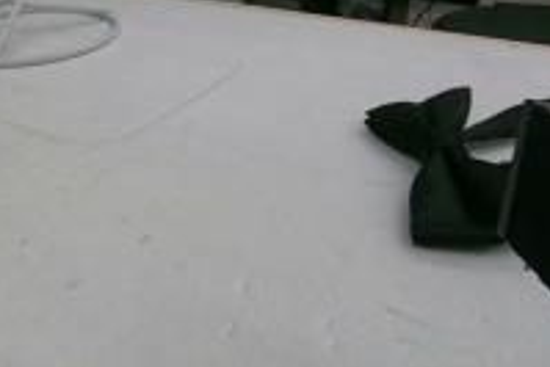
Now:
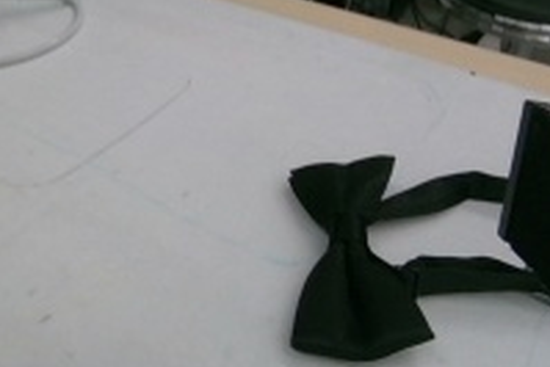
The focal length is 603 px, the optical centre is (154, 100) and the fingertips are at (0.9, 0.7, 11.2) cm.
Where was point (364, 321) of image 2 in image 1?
[481, 210]
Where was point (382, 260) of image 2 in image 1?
[485, 161]
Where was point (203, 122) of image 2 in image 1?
[263, 91]
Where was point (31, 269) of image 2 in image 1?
[119, 202]
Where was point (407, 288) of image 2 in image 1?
[511, 184]
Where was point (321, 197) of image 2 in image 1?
[405, 126]
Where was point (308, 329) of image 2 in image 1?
[426, 222]
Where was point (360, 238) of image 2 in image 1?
[458, 145]
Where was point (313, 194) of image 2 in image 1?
[395, 126]
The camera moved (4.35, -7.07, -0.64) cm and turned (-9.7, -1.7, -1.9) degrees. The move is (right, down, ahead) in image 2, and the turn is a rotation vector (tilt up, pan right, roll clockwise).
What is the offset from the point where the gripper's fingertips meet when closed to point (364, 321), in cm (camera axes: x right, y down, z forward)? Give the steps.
In image 1: (481, 210)
Lens distortion: small
With the camera's turn undone = (481, 210) rotated by (9.7, 1.7, 1.9) degrees = (496, 119)
Disparity in y = 119 - 321 = -202 px
Pixels from centre = 119 - 100 = 19 px
Depth = (focal length * move down - pixels from centre * move ahead) / disparity = (603 * (-7.07) - 19 * (-0.64)) / (-202) = (-4263.21 - (-12.16)) / (-202) = -4251.05 / (-202) = 21.0 cm
Right of the camera = (x - centre x) * depth / focal length = (364 - 154) * 21.0 / 603 = 7.3 cm
Down from the camera = (y - centre y) * depth / focal length = (321 - 100) * 21.0 / 603 = 7.7 cm
Offset = (right, down, depth) - fingertips = (7.3, 7.7, 21.0) - (0.9, 0.7, 11.2) = (6.4, 7.0, 9.8) cm
Between the fingers? no
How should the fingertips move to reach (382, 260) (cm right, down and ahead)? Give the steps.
In image 1: (485, 161)
Lens distortion: small
With the camera's turn undone = (485, 161) rotated by (9.7, 1.7, 1.9) degrees = (507, 70)
Disparity in y = 70 - 260 = -190 px
Pixels from centre = 70 - 100 = -30 px
Depth = (focal length * move down - pixels from centre * move ahead) / disparity = (603 * (-7.07) - (-30) * (-0.64)) / (-190) = (-4263.21 - 19.2) / (-190) = -4282.41 / (-190) = 22.5 cm
Right of the camera = (x - centre x) * depth / focal length = (382 - 154) * 22.5 / 603 = 8.5 cm
Down from the camera = (y - centre y) * depth / focal length = (260 - 100) * 22.5 / 603 = 6.0 cm
Offset = (right, down, depth) - fingertips = (8.5, 6.0, 22.5) - (0.9, 0.7, 11.2) = (7.6, 5.3, 11.3) cm
Between the fingers? no
